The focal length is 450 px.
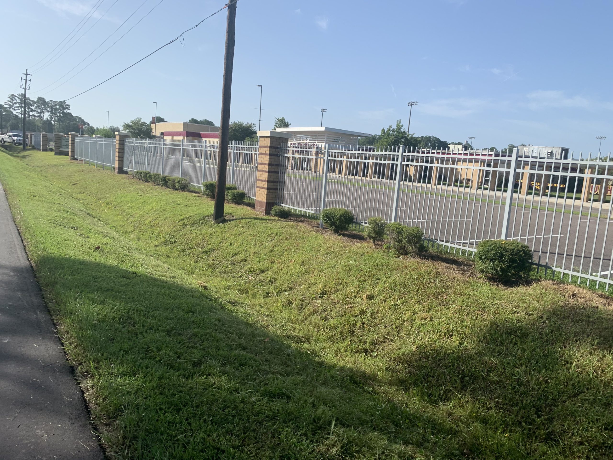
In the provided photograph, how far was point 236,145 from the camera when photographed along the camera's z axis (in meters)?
14.9

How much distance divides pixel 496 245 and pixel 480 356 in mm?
1985

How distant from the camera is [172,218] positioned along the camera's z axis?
484 inches

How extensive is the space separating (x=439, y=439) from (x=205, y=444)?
6.54ft

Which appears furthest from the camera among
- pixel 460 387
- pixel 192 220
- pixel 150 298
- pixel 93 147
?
pixel 93 147

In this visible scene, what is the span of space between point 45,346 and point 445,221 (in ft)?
38.2

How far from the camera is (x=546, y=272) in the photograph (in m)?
6.32

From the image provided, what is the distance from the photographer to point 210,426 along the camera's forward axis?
3145 mm

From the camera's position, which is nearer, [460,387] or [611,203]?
[460,387]

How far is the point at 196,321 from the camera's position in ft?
17.0

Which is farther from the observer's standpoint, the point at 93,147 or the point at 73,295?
the point at 93,147

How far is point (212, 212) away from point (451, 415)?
29.8 ft

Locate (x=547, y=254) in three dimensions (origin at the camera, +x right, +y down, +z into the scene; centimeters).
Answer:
(384, 40, 716)

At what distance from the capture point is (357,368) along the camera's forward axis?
5102mm

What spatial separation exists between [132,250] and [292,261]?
12.1 ft

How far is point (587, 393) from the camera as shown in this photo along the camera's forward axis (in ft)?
13.1

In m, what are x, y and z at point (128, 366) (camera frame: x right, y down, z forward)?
(-1.50, 1.15, 3.77)

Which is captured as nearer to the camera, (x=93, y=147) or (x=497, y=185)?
(x=497, y=185)

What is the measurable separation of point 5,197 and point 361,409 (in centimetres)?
1404

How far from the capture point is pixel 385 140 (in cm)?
4225

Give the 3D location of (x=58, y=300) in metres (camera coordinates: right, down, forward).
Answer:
(-2.91, 0.82, 5.27)

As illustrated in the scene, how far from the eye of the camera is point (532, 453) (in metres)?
3.69

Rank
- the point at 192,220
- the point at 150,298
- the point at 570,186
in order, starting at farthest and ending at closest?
the point at 192,220 > the point at 570,186 > the point at 150,298
